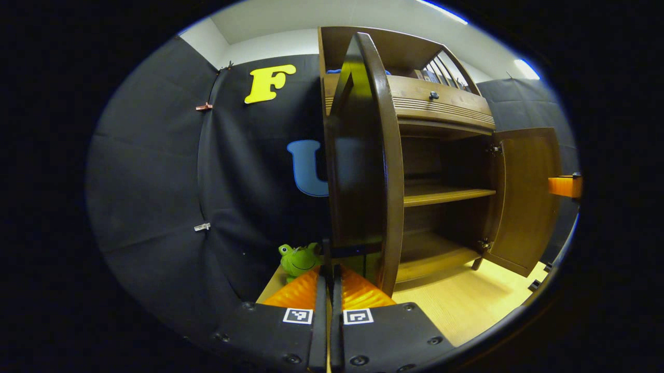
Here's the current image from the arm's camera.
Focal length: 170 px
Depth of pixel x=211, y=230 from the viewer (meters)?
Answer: 0.689 meters
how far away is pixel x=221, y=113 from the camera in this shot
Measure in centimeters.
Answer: 66.6 centimeters
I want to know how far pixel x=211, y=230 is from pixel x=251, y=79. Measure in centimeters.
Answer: 98.0 centimeters
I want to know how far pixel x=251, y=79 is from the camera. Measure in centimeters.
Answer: 67.0 centimeters
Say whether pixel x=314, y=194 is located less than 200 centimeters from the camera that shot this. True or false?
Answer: true
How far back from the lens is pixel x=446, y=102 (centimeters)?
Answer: 31.2 centimeters
